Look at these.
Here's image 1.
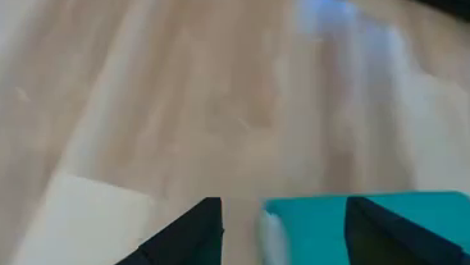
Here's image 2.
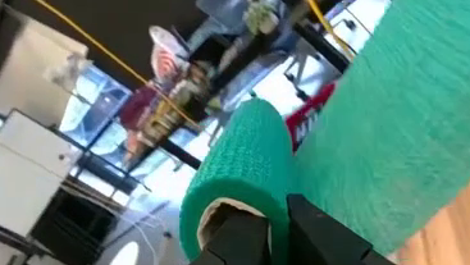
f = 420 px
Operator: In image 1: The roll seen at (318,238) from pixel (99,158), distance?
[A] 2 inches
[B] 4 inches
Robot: B
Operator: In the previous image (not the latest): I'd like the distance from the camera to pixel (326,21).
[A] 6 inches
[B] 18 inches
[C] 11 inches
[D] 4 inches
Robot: C
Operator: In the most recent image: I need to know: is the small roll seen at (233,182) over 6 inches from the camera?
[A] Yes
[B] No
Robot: B
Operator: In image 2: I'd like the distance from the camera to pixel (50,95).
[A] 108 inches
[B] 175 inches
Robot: B
